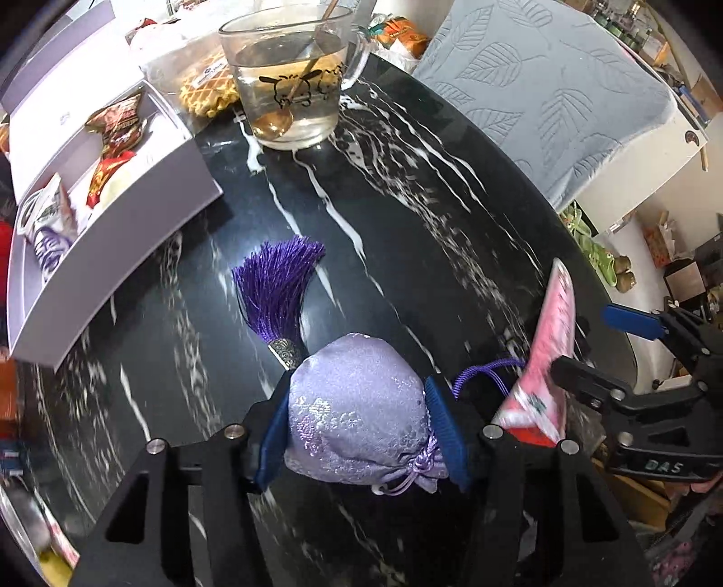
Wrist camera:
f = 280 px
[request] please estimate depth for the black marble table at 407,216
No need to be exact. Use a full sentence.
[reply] The distance from the camera to the black marble table at 407,216 comes out to 7 in.
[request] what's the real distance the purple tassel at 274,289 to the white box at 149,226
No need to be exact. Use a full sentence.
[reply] The distance from the purple tassel at 274,289 to the white box at 149,226 is 4 in.
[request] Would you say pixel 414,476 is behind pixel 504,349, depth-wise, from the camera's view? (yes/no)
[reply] No
